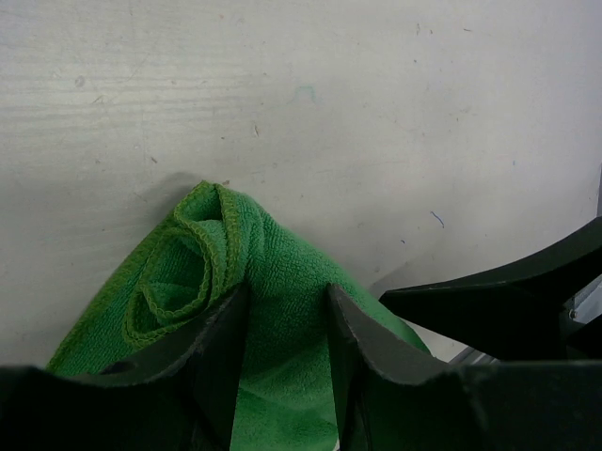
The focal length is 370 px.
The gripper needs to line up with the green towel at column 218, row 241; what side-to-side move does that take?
left by 2.3 centimetres

